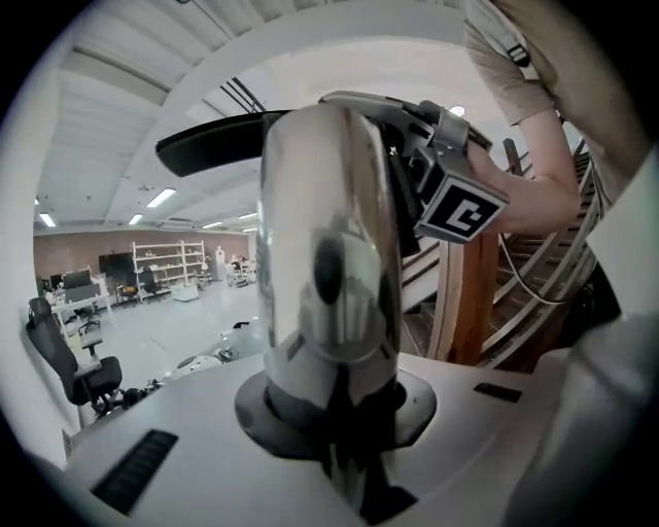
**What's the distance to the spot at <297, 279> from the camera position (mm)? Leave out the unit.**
60

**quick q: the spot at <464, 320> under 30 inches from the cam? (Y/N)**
Y

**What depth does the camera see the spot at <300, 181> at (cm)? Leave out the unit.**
6.1

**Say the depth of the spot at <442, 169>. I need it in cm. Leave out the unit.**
9.2

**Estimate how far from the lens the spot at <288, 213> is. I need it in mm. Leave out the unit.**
62

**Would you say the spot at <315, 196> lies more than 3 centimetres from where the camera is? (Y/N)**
Y

